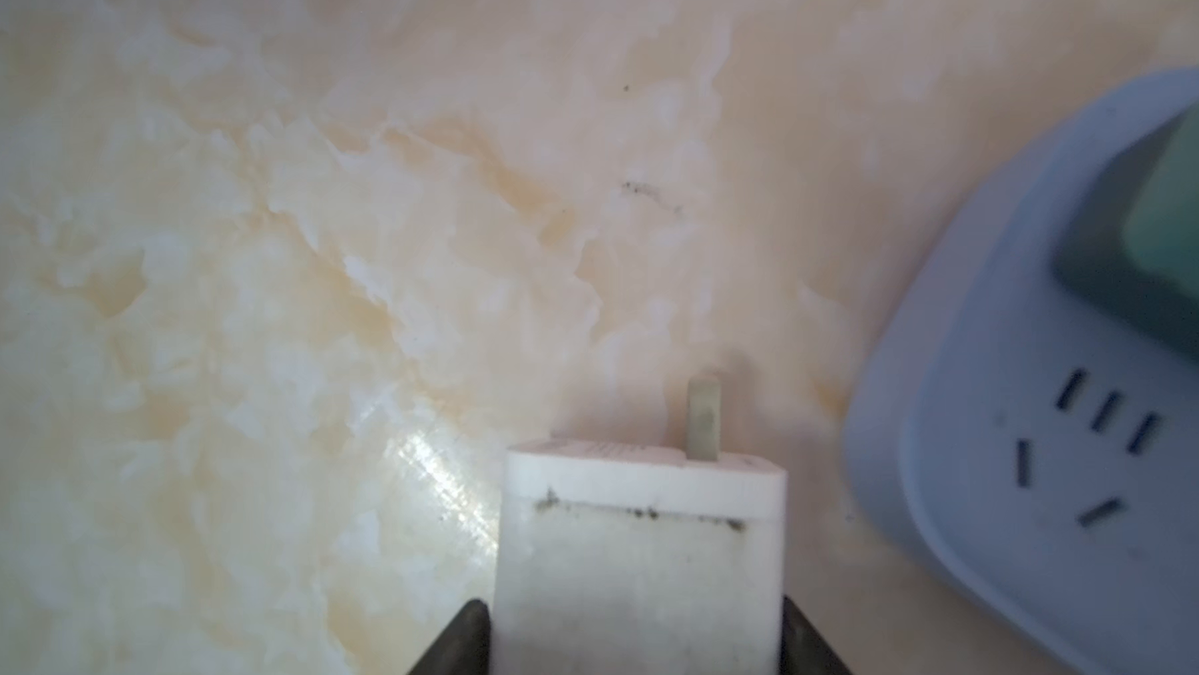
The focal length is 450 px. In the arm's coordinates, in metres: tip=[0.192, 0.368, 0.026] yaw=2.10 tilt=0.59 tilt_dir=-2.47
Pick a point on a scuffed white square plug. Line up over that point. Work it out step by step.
Scuffed white square plug: at (638, 593)
Spot straight below the gripper: (624, 626)
Error right in the picture ≈ 0.004 m
Error up in the picture ≈ 0.013 m
Picture right, in the arm's axes = (cos(yaw), sin(yaw)) = (cos(2.10), sin(2.10)) = (-0.505, 0.863)
Picture up, in the arm's axes = (-sin(yaw), cos(yaw)) = (-0.863, -0.505)
Move = error right × picture right + error up × picture up = 0.004 × (-0.505, 0.863) + 0.013 × (-0.863, -0.505) = (-0.013, -0.003) m
Target = tip + move = (0.192, 0.368) + (-0.013, -0.003) = (0.179, 0.365) m
Length of the move = √((-0.013)² + (-0.003)²) = 0.013 m
Lined up before moving (within 0.02 m)? 0.013 < 0.02, so yes
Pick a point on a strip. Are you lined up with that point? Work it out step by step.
Strip: at (1094, 453)
Spot straight below the gripper: (624, 626)
Error right in the picture ≈ 0.082 m
Error up in the picture ≈ 0.035 m
Picture right, in the arm's axes = (cos(yaw), sin(yaw)) = (cos(2.10), sin(2.10)) = (-0.505, 0.863)
Picture up, in the arm's axes = (-sin(yaw), cos(yaw)) = (-0.863, -0.505)
Move = error right × picture right + error up × picture up = 0.082 × (-0.505, 0.863) + 0.035 × (-0.863, -0.505) = (-0.072, 0.053) m
Target = tip + move = (0.192, 0.368) + (-0.072, 0.053) = (0.120, 0.421) m
Length of the move = √((-0.072)² + 0.053²) = 0.089 m
Lined up (within 0.02 m)? 0.089 ≥ 0.02, so no
